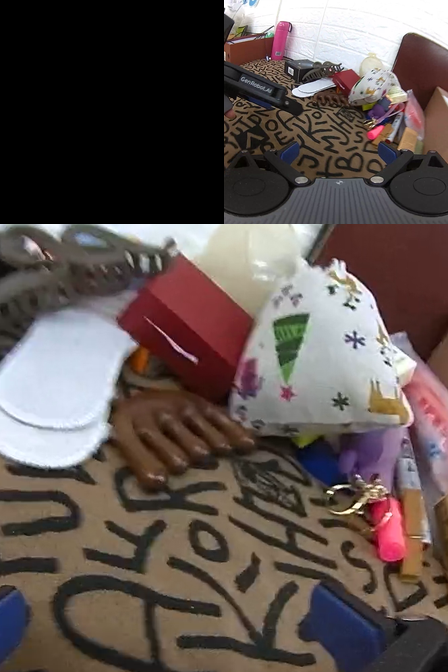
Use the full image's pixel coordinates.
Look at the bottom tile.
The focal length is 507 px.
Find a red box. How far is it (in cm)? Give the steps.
Pixel: (191, 329)
Opposite edges: (145, 286), (236, 368)
Apparent span = √((236 − 145)² + (368 − 286)²) = 122 px
Real span ≈ 7.3 cm
Depth = focal length × real span / apparent span = 507 × 7.3 / 122 = 30.3 cm
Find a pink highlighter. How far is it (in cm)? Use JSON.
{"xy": [390, 535], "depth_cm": 27.2}
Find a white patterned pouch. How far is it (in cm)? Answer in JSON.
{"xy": [320, 363], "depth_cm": 26.3}
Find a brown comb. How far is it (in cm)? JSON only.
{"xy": [178, 437], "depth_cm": 26.6}
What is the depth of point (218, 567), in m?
0.221
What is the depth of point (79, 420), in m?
0.237
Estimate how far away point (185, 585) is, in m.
0.206
